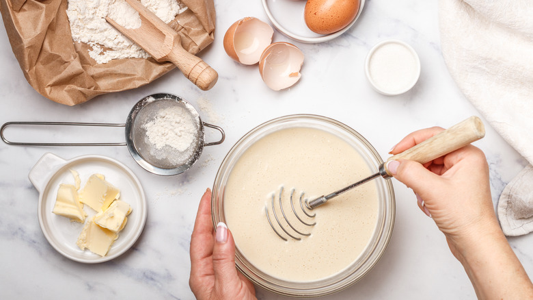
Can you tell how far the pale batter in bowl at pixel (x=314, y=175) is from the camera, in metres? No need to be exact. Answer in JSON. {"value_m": 0.55}
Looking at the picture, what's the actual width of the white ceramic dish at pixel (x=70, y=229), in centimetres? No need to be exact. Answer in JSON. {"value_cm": 12}
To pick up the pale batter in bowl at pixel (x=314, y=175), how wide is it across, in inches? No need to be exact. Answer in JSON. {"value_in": 7}
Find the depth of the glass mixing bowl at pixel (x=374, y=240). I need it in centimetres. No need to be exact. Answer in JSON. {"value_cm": 56}
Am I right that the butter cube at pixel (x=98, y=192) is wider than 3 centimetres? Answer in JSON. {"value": true}
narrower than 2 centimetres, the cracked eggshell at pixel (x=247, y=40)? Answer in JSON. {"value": false}
